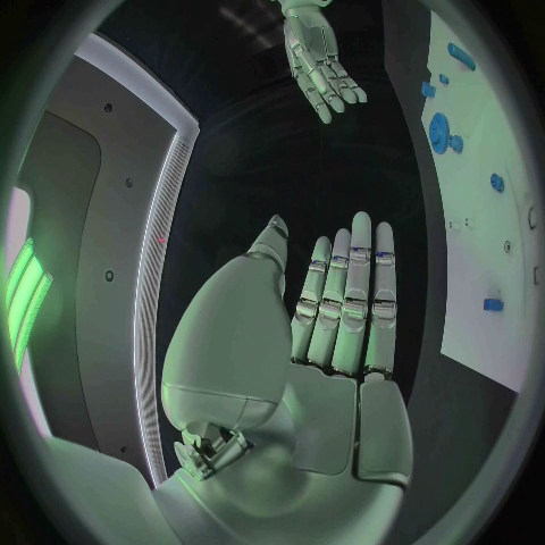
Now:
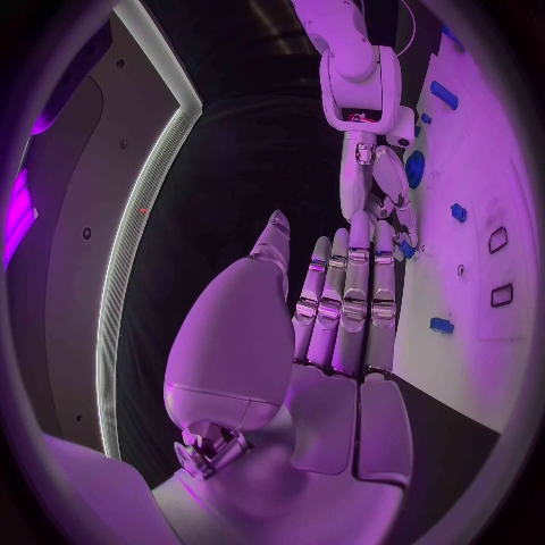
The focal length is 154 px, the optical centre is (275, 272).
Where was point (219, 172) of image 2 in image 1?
[229, 182]
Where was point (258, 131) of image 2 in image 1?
[260, 131]
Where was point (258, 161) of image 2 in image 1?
[267, 162]
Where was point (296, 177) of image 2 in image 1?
[310, 168]
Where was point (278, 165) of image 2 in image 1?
[288, 160]
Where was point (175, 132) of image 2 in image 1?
[177, 156]
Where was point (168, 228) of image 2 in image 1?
[188, 251]
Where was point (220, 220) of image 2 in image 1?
[240, 231]
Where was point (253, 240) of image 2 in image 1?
hidden
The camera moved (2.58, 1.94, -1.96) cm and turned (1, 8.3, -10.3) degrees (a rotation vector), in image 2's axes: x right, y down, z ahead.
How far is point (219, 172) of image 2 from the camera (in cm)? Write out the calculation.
Same point in image 1: (229, 182)
Lens distortion: too large to triangulate
Depth ≈ 80.7 cm
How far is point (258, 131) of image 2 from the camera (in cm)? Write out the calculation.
Same point in image 1: (260, 131)
Lens distortion: too large to triangulate
Depth ≈ 78.4 cm
